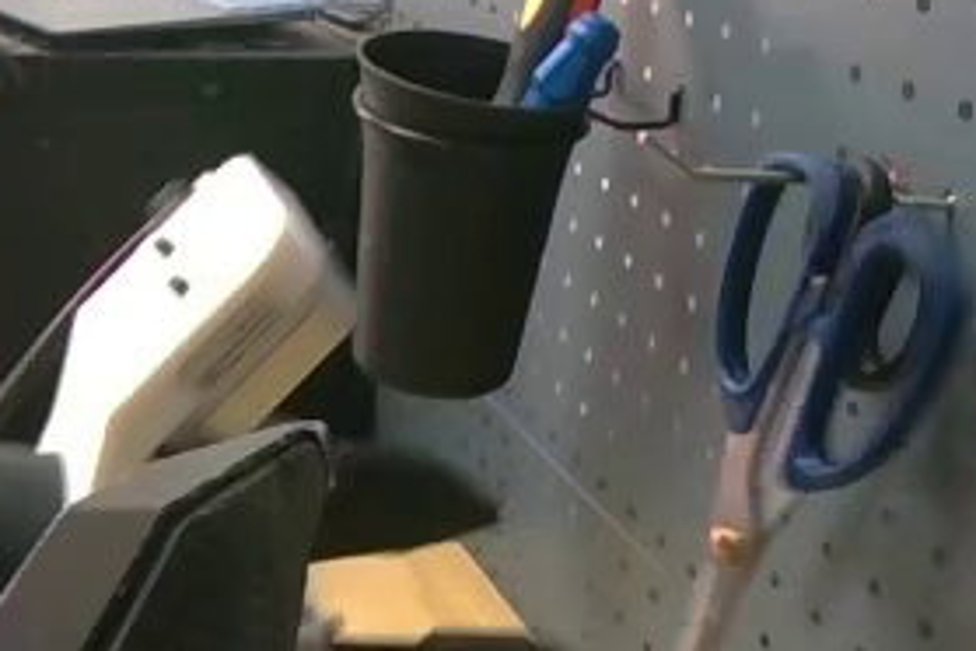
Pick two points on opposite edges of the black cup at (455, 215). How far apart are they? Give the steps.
True size ≈ 6.3 cm
Endpoints: (362, 215), (550, 215)
Size in the image = 550 − 362 = 188 px
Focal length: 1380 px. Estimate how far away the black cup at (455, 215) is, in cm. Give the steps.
Distance = focal length × true size / size in the image = 1380 × 6.3 / 188 = 46.2 cm
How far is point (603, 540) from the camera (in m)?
0.577
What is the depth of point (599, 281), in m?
0.563
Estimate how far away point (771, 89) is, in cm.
43.3
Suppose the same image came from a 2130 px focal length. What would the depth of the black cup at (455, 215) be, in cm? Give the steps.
Distance = focal length × true size / size in the image = 2130 × 6.3 / 188 = 71.4 cm
